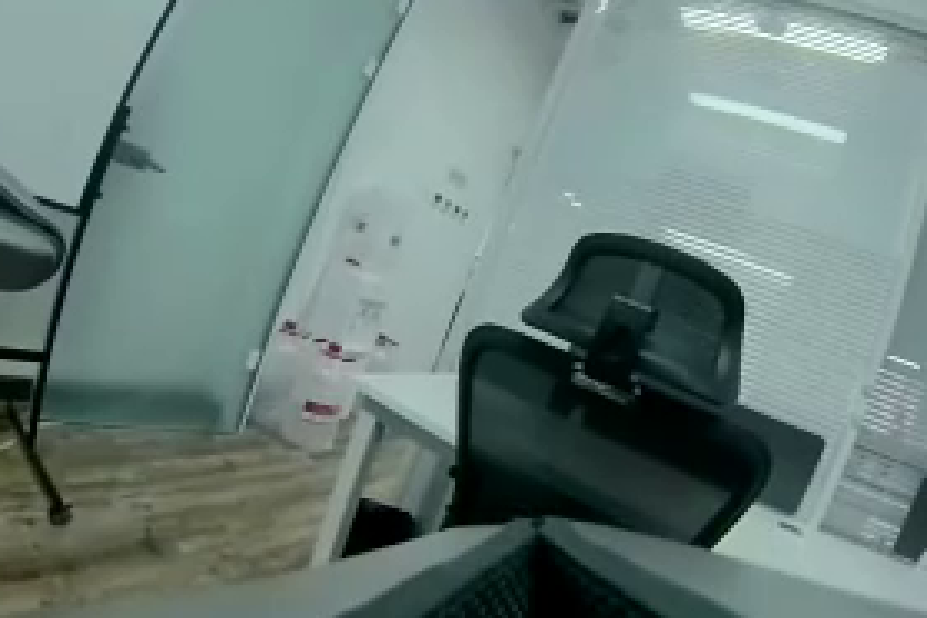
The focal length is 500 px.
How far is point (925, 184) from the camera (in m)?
1.370
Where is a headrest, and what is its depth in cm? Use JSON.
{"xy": [649, 310], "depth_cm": 68.3}
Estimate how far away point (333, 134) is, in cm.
226.2
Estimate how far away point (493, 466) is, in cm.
87.3
